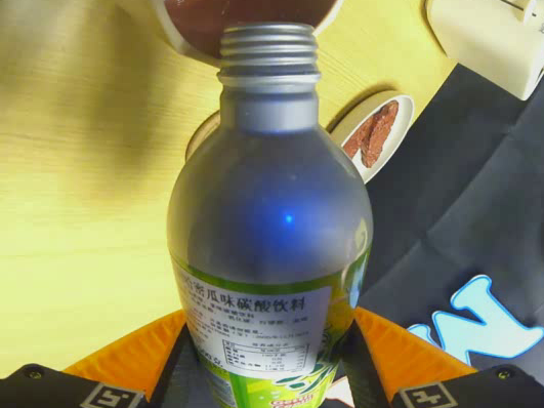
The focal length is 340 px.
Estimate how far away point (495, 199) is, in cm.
57.7
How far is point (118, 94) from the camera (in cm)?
20.8
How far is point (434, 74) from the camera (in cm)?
51.4
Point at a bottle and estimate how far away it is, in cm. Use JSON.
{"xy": [268, 214], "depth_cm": 8.0}
